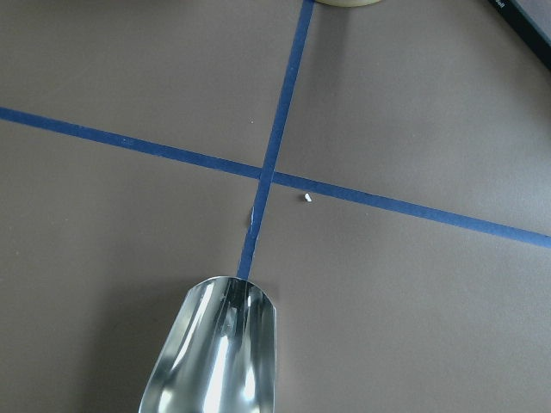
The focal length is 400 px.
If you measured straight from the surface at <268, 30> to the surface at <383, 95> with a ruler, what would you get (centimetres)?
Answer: I'd say 11.4 cm.
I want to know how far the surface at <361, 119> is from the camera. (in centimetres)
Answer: It's about 34.1 cm away.
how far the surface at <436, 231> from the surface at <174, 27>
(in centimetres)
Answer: roughly 28.3 cm
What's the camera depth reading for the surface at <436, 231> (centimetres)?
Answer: The depth is 33.8 cm.
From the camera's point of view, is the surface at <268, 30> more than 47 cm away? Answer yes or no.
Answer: no
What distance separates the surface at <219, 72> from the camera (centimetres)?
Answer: I'd estimate 33.9 cm.
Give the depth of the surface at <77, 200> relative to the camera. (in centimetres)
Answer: Maybe 33.1 cm.
